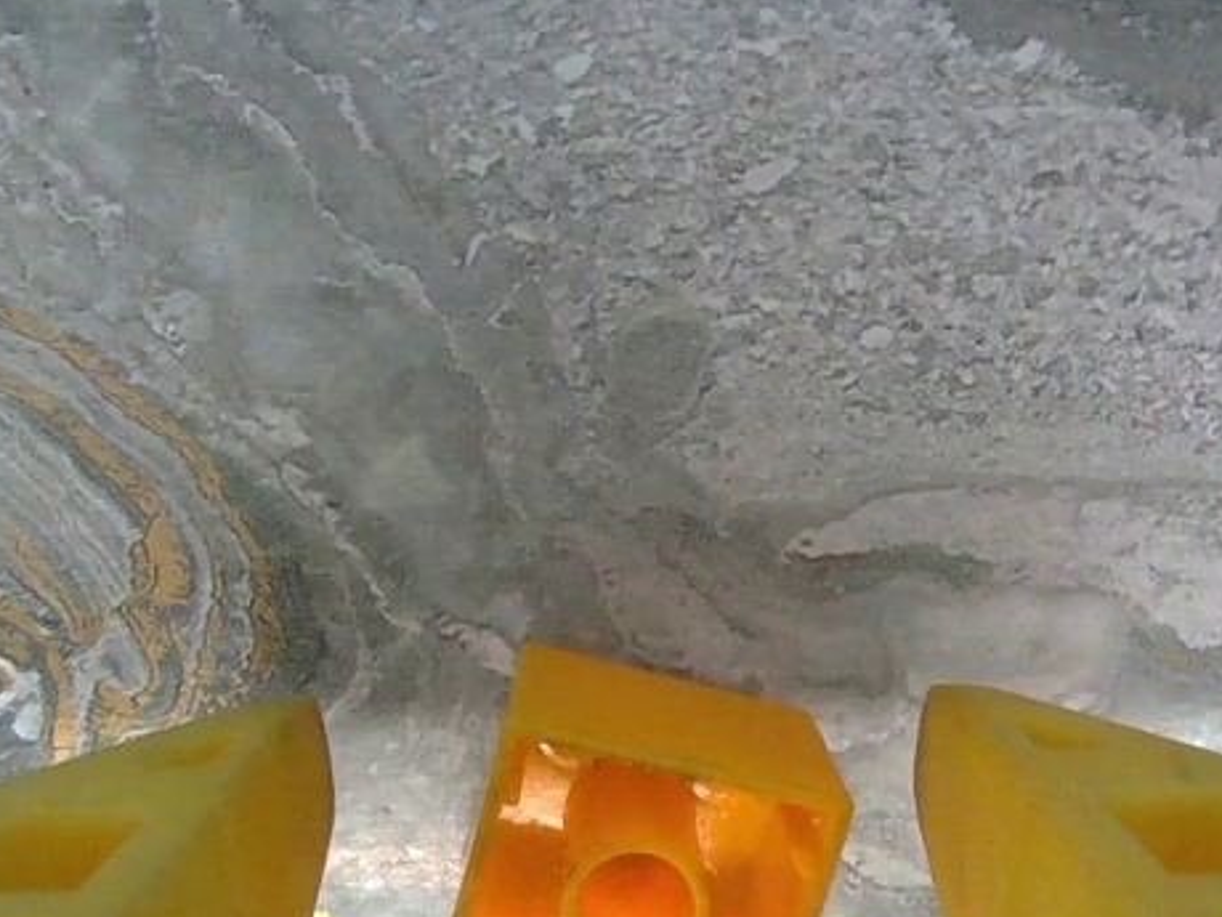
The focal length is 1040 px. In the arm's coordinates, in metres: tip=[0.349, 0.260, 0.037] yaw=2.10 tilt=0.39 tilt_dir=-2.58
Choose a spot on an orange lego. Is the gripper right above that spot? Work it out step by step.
Orange lego: at (646, 830)
Spot straight below the gripper: (626, 736)
Error right in the image ≈ 0.002 m
Error up in the image ≈ -0.007 m
Image right, in the arm's axes = (cos(yaw), sin(yaw)) = (cos(2.10), sin(2.10)) = (-0.505, 0.863)
Image up, in the arm's axes = (-sin(yaw), cos(yaw)) = (-0.863, -0.505)
Move = error right × image right + error up × image up = 0.002 × (-0.505, 0.863) + (-0.007) × (-0.863, -0.505) = (0.005, 0.005) m
Goal = tip + move = (0.349, 0.260) + (0.005, 0.005) = (0.354, 0.265) m
Length of the move = √(0.005² + 0.005²) = 0.007 m
Lined up (within 0.02 m)? 0.007 < 0.02, so yes
